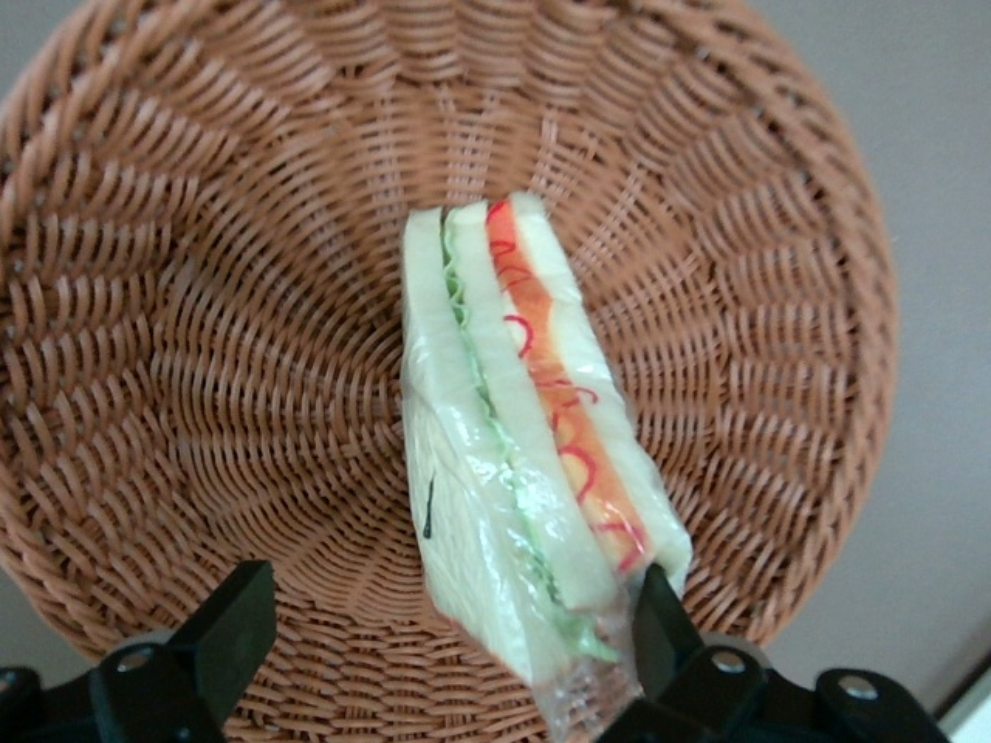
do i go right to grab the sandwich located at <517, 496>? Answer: yes
